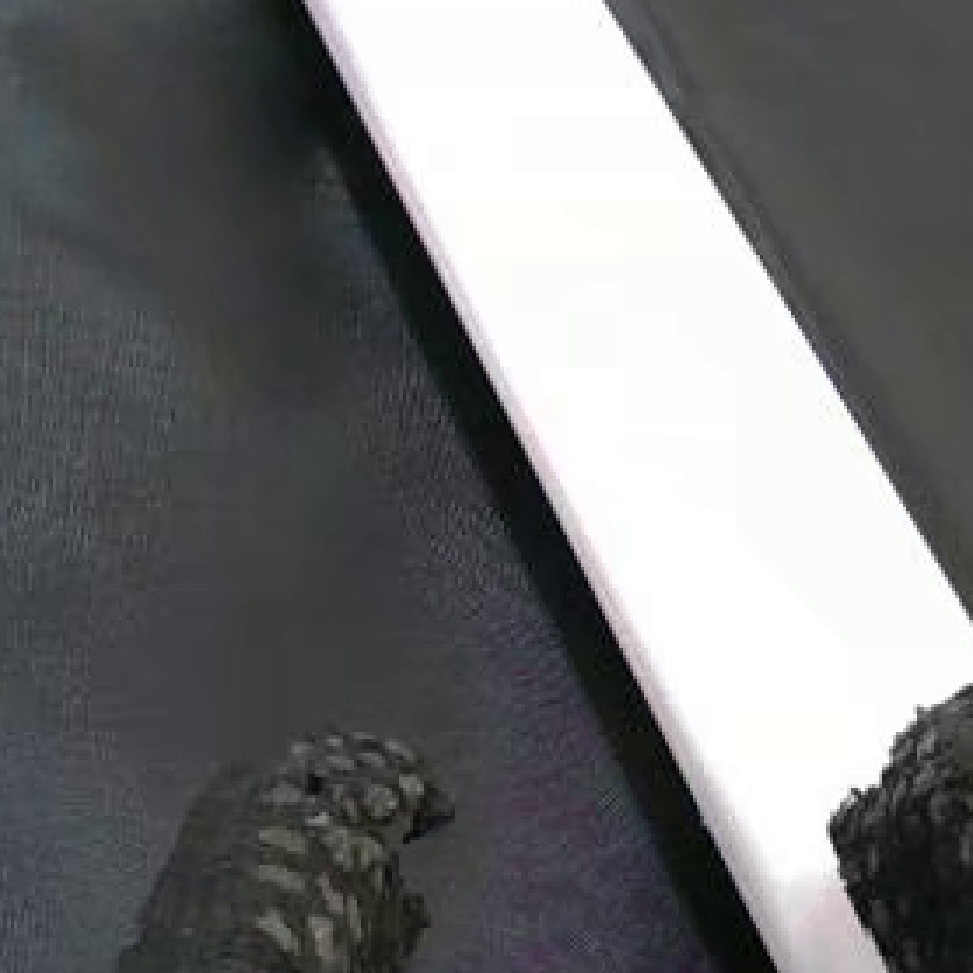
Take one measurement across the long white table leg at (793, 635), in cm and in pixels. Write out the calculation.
Physical size ≈ 3.0 cm
Endpoints: (650, 705), (936, 566)
Size in pixels = √((936 - 650)² + (705 - 566)²) = 318 px
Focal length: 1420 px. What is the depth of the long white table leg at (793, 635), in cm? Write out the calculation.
Distance from the camera = focal length × physical size / size in pixels = 1420 × 3.0 / 318 = 13.4 cm
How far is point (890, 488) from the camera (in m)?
0.150
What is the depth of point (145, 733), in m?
0.140
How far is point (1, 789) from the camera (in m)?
0.135
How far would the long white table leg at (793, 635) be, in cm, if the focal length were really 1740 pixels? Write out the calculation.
Distance from the camera = focal length × physical size / size in pixels = 1740 × 3.0 / 318 = 16.4 cm
